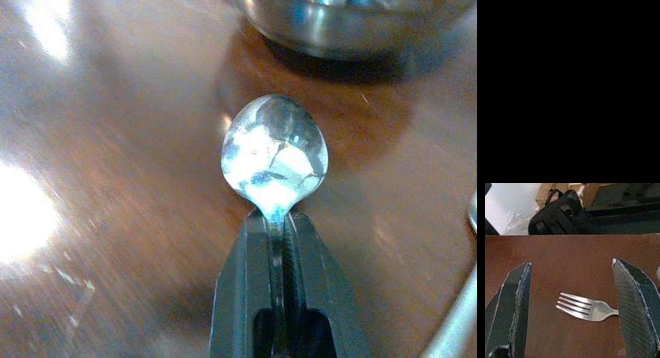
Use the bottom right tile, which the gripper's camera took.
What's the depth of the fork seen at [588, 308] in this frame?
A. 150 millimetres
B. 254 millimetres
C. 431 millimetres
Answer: B. 254 millimetres
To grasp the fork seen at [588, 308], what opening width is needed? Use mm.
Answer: 23 millimetres
